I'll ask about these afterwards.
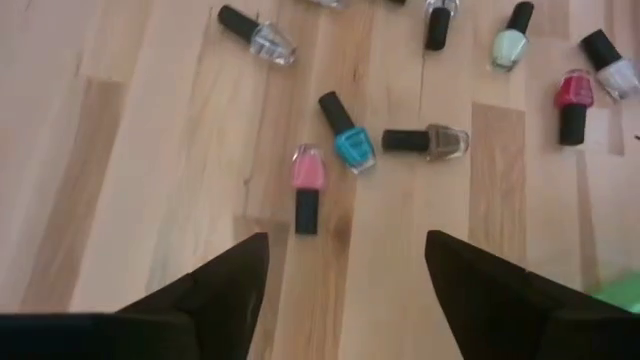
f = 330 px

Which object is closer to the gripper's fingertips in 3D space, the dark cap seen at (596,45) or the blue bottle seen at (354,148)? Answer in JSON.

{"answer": "blue bottle"}

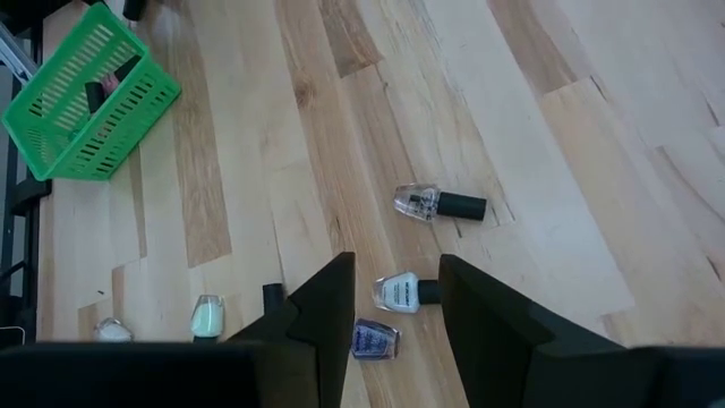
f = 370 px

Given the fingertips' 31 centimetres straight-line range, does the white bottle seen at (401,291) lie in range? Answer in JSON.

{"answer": true}

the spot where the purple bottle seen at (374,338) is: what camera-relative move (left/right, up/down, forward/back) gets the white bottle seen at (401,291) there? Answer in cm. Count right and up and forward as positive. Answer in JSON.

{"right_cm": -1.8, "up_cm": -3.1, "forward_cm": -0.1}

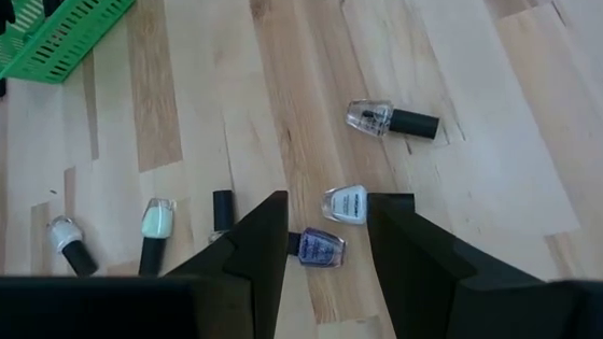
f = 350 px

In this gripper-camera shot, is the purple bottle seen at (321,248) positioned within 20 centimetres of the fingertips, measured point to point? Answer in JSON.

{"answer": true}

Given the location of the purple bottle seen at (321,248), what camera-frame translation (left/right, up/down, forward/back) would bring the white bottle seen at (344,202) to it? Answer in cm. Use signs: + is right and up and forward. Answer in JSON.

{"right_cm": -1.5, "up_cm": -3.1, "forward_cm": 0.0}

